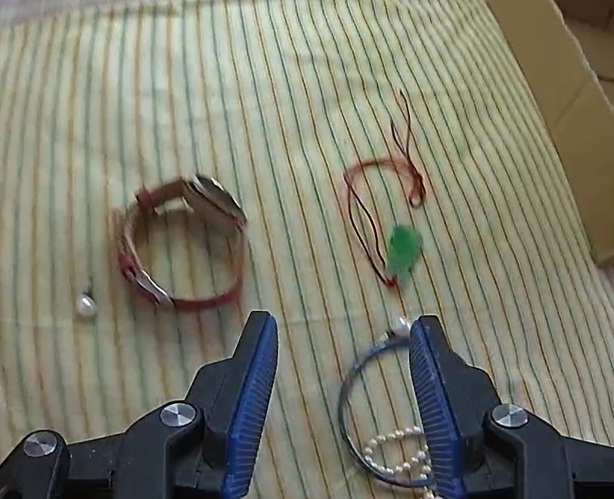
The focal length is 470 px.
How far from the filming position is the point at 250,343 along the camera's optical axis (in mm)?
106

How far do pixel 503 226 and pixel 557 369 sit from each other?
0.280ft

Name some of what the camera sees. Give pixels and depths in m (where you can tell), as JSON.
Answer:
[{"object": "loose pearl strand", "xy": [425, 496]}, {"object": "red-strap watch", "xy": [180, 246], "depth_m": 0.204}, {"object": "green pendant", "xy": [401, 250], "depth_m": 0.223}, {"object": "blue bangle", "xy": [376, 412]}]

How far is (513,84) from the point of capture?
292 millimetres

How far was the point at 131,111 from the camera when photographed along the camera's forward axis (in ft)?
0.734

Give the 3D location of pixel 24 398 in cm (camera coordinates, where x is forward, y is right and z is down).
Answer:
(16.3, -11.9, 6.5)

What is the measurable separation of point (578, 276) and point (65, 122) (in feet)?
0.976

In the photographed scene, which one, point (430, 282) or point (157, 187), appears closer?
point (157, 187)

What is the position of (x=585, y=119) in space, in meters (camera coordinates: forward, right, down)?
(0.240, 0.170, -0.077)

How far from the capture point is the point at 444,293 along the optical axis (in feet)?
0.724

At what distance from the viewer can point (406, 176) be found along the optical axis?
242 mm

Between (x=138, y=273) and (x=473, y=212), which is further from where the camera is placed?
(x=473, y=212)

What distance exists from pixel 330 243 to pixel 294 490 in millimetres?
113

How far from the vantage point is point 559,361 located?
22.0 centimetres

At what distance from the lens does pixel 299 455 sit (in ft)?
0.594

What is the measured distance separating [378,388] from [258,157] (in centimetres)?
12.5

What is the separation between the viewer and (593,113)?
0.231 metres

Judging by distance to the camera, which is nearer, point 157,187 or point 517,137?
point 157,187
